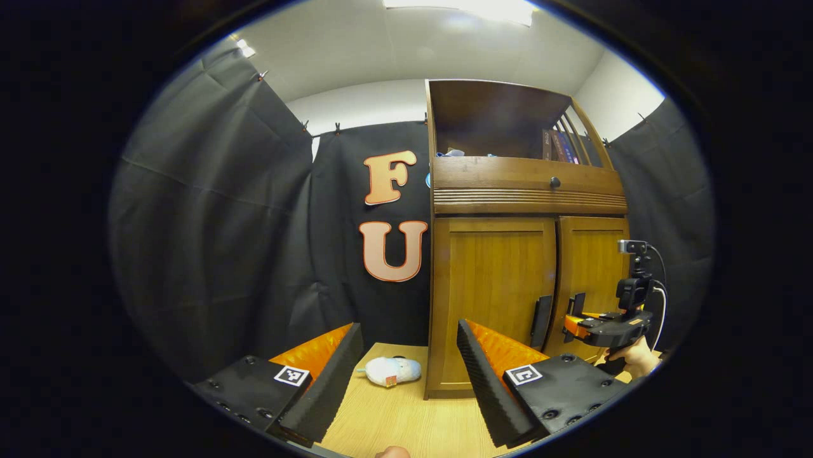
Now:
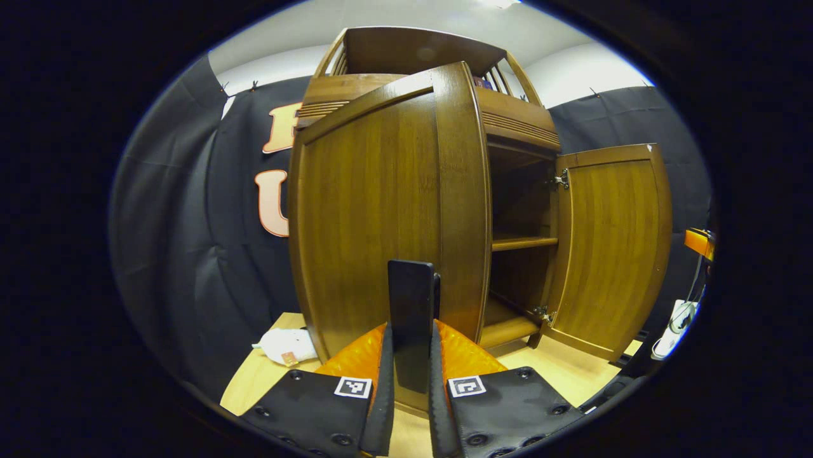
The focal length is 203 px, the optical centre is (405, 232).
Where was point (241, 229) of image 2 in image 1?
[341, 269]
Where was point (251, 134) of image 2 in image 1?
[348, 182]
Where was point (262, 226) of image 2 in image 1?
[365, 269]
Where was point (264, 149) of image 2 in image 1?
[366, 200]
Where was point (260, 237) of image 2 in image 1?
[362, 278]
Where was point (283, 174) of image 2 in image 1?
[388, 227]
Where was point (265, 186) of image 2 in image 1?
[370, 236]
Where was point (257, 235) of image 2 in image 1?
[358, 276]
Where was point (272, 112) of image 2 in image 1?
[366, 161]
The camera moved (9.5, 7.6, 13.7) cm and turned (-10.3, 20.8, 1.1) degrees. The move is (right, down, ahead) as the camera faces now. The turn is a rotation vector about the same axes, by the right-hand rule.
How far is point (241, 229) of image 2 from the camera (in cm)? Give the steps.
In image 1: (341, 269)
Lens distortion: too large to triangulate
Estimated depth ≈ 71.0 cm
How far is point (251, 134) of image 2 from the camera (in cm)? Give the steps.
In image 1: (348, 182)
Lens distortion: too large to triangulate
Estimated depth ≈ 66.0 cm
